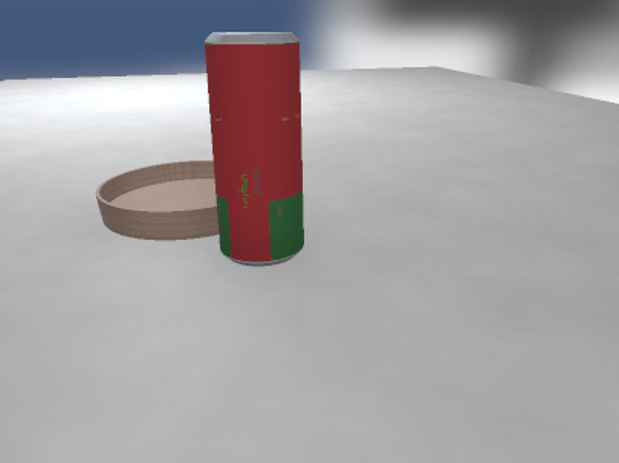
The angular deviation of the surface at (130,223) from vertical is 6°.
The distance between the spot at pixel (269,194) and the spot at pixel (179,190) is 0.168 m.
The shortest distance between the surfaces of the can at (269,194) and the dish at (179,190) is 0.013 m.
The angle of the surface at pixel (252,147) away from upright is 0°.
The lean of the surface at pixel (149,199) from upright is 90°.
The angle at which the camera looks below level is 23°.
